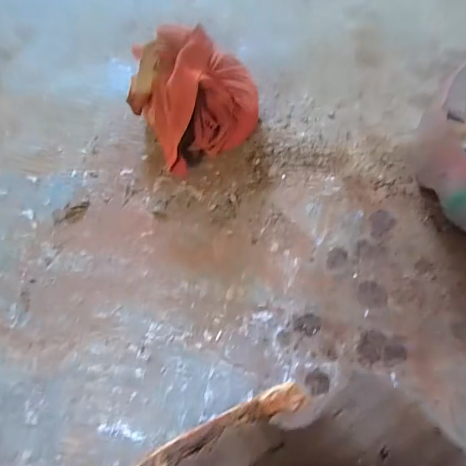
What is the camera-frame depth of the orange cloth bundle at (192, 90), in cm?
53.1
